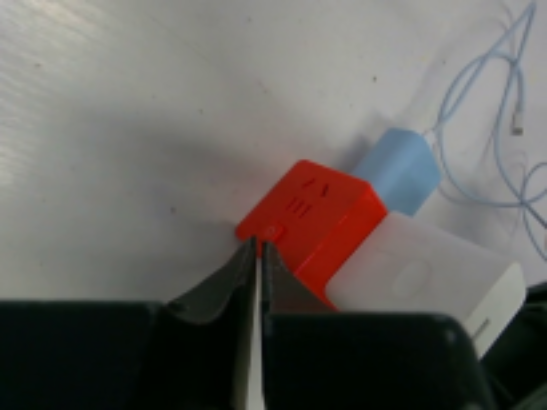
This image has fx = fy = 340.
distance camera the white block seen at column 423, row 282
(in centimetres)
12.1 cm
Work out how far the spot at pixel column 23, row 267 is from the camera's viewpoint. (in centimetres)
14.4 cm
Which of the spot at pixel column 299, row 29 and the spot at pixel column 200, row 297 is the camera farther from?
the spot at pixel column 299, row 29
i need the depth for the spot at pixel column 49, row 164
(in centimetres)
13.7 cm
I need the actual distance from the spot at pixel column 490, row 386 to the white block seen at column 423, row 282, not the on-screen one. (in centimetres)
8.8 cm
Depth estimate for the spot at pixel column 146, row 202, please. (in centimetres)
16.1 cm
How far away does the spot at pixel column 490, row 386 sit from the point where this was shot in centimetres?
16.1 cm
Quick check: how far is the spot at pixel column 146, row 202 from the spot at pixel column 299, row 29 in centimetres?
11.7 cm
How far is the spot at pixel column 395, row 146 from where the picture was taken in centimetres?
17.6 cm
